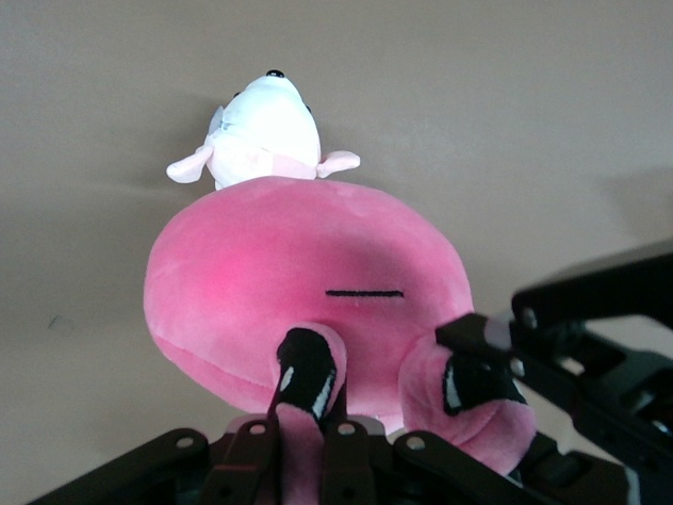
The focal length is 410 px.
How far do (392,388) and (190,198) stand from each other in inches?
15.54

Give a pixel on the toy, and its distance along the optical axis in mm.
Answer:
[302,275], 174 mm

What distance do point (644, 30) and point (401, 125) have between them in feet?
1.309

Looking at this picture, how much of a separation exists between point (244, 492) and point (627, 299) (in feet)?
0.399

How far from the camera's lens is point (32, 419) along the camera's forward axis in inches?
19.43

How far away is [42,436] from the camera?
50.0 cm

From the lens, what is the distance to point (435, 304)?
172 mm

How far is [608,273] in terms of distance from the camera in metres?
0.128

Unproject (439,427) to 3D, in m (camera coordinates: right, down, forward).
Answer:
(0.036, 0.061, 0.143)

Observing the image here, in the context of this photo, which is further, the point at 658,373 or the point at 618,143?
the point at 618,143

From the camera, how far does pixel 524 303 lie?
0.153m

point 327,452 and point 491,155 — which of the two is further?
point 491,155

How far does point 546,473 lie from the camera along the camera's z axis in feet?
0.444

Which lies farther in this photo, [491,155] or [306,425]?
[491,155]

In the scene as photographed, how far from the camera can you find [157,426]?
0.533 metres

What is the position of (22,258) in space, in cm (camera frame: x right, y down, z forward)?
(-34.9, 0.7, 45.7)

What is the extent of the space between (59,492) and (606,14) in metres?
0.760

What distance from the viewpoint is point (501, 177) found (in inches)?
23.04
